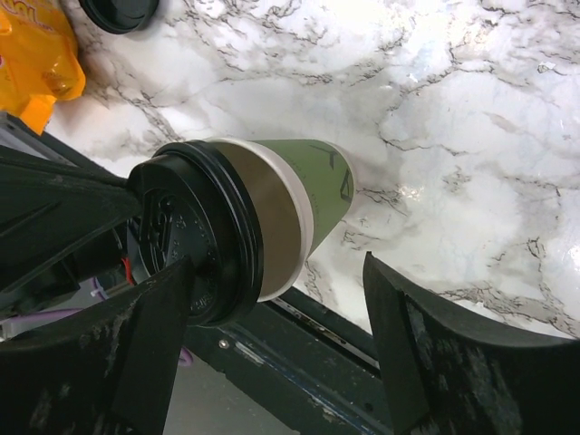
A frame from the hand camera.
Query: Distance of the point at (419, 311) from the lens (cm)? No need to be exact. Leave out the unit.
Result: 9
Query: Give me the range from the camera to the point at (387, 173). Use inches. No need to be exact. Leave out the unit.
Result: 10
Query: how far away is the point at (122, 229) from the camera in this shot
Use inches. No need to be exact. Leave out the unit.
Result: 16
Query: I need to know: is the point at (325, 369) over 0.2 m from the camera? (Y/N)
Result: Y
